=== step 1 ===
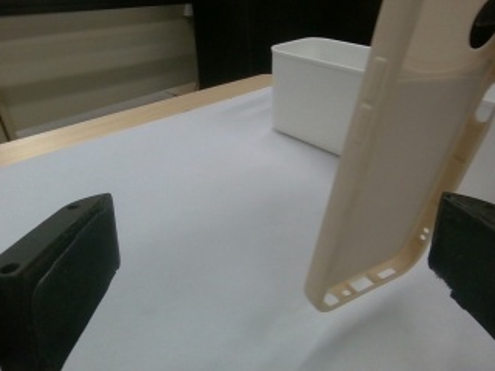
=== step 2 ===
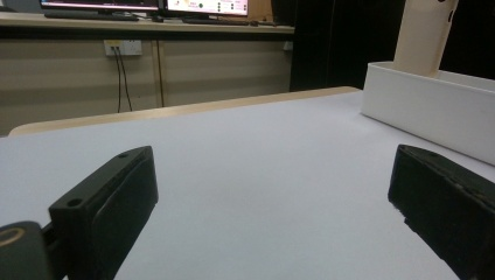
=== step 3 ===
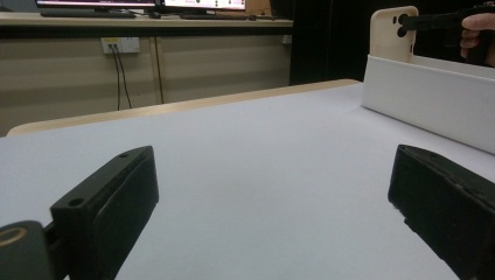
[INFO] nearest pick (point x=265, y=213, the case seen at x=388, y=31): Point x=265, y=213
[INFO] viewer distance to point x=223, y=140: 34.5 centimetres
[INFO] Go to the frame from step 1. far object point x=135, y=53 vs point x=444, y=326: Point x=135, y=53
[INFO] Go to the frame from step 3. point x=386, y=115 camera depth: 44.8 centimetres
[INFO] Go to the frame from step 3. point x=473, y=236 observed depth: 6.1 centimetres
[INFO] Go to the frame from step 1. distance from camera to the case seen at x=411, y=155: 15.4 centimetres
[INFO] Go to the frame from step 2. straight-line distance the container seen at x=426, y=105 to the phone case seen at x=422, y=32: 13.1 centimetres
